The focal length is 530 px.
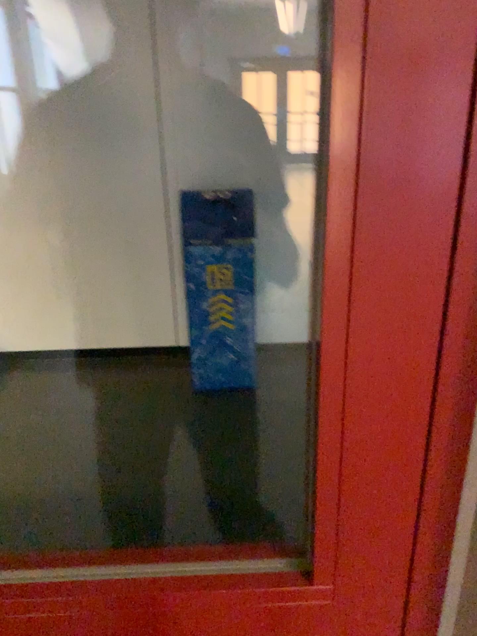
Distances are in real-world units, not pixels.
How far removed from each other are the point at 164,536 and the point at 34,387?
4.85 ft

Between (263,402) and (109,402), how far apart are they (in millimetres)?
837

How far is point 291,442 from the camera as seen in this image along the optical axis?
8.31 feet

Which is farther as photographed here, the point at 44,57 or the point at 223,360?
the point at 44,57

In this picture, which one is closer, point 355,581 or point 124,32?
point 355,581

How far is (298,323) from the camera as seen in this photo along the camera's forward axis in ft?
10.8

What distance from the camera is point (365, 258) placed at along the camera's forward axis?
0.38 metres

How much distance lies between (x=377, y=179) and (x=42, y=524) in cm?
210

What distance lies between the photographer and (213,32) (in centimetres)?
272

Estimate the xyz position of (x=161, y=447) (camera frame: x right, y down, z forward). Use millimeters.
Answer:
(-361, 647, 2508)

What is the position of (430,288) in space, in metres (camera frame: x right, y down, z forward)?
(0.14, -0.02, 0.39)

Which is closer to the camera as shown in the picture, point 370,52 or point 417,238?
point 370,52

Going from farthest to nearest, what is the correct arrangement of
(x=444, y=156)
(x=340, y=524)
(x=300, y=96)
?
(x=300, y=96) > (x=340, y=524) > (x=444, y=156)

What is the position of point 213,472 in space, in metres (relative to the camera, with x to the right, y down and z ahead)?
(-0.10, 0.71, 2.33)

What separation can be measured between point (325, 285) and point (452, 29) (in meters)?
0.18

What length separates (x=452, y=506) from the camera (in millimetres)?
475

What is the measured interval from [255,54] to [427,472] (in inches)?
108

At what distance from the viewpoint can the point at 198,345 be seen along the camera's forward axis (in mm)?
1107

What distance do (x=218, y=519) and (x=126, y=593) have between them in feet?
5.43

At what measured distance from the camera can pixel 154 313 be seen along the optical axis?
41.5 inches

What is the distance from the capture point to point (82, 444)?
253 cm

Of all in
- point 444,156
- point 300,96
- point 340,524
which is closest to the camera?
point 444,156

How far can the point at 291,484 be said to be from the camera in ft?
7.41
